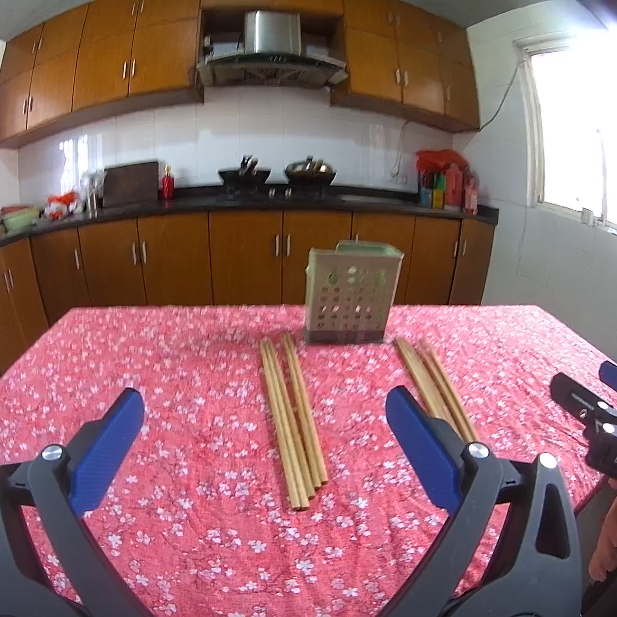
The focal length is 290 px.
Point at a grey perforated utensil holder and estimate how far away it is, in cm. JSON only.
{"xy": [353, 281], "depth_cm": 39.3}
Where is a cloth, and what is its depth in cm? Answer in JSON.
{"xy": [195, 521], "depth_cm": 18.1}
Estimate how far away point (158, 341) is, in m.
0.435
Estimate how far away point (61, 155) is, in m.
1.600
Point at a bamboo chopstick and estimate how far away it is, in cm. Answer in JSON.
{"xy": [319, 474], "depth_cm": 22.4}
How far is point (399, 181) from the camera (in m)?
1.942
